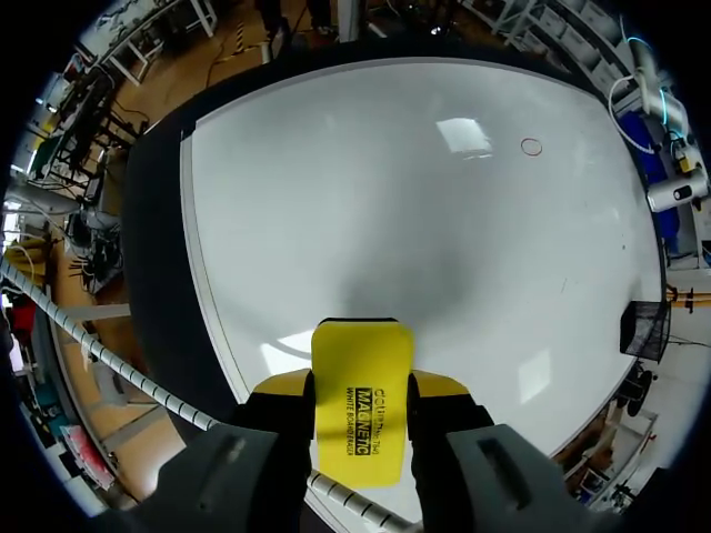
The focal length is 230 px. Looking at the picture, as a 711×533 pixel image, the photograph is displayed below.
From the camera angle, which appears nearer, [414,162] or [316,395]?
[316,395]

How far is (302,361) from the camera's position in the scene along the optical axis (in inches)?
6.86

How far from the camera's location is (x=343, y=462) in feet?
0.284

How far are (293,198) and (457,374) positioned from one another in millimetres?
204

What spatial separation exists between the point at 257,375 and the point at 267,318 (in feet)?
0.176

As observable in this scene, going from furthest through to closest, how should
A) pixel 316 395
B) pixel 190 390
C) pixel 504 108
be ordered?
1. pixel 504 108
2. pixel 190 390
3. pixel 316 395

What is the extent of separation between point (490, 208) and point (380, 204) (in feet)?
0.336

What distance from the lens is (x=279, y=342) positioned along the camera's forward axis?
17.4 cm

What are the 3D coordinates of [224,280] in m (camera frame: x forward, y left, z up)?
(0.175, 0.116, -0.007)

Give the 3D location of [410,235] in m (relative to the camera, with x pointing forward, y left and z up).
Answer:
(0.182, -0.039, 0.029)

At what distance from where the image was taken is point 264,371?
173 millimetres

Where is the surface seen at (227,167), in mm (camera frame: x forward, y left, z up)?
(180, 128, 100)

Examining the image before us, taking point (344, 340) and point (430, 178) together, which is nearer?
point (344, 340)

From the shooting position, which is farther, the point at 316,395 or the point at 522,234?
the point at 522,234

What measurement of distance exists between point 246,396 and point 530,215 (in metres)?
0.323

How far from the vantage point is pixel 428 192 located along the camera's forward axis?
18.4cm

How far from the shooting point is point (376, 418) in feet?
0.298

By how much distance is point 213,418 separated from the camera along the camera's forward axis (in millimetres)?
169

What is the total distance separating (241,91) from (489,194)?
11.57 inches

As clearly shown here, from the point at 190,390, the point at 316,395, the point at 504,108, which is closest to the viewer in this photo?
the point at 316,395

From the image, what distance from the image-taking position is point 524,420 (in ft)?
0.576

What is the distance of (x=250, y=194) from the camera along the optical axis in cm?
18.0

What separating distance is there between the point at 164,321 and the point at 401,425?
23.4 centimetres
